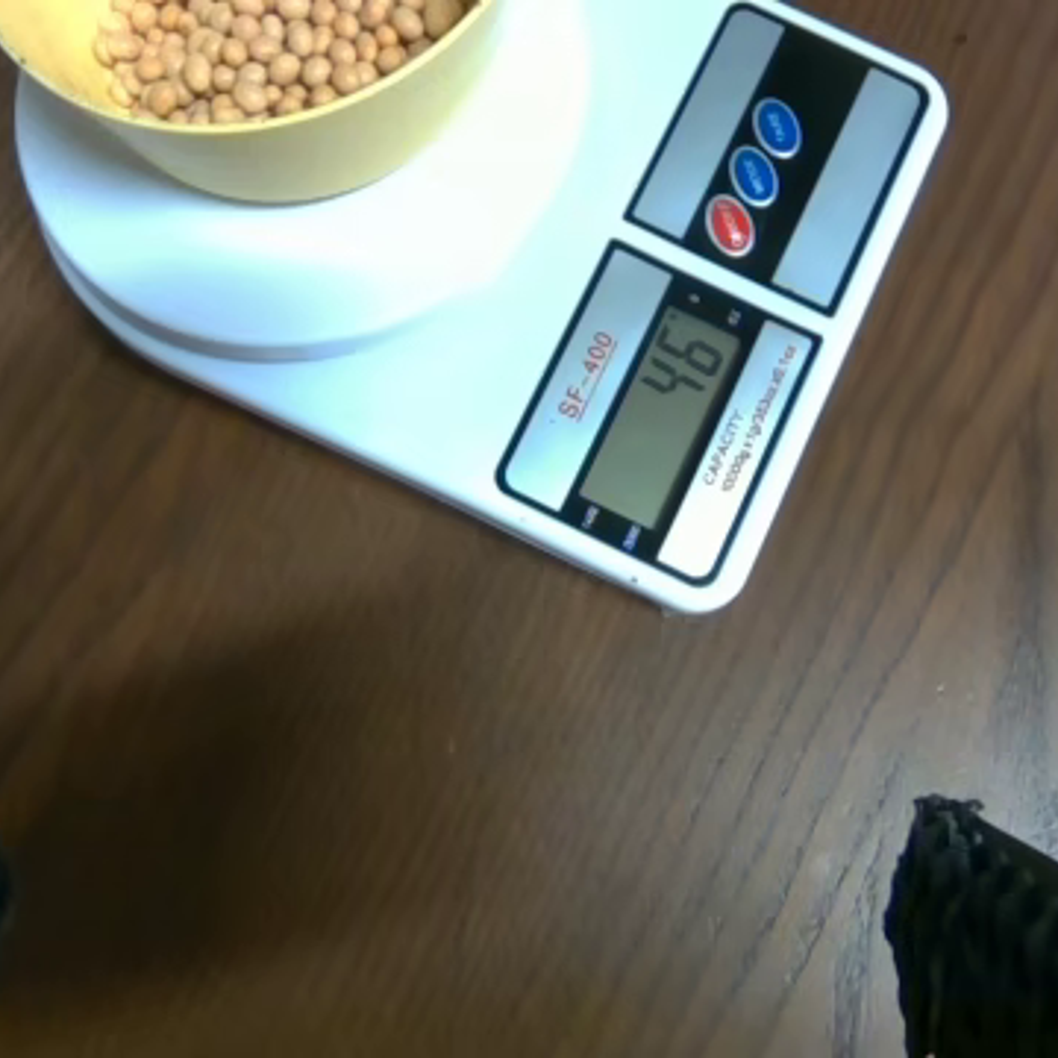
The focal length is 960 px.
Q: For a two-finger grasp, how wide is the display at pixel 689,357? No need to be exact.
A: Roughly 19 mm.
Q: Tell me which of the blue button at pixel 780,130 and the pale-yellow bowl at pixel 310,157 is more distant from the lens.
A: The blue button sits farther back.
Q: The length of the display at pixel 689,357 is what? No need to be exact.
A: It comes to about 50 mm.
Q: So how far away from us is the red button at pixel 727,218 in this picture? No need to be exact.
A: 230 mm.
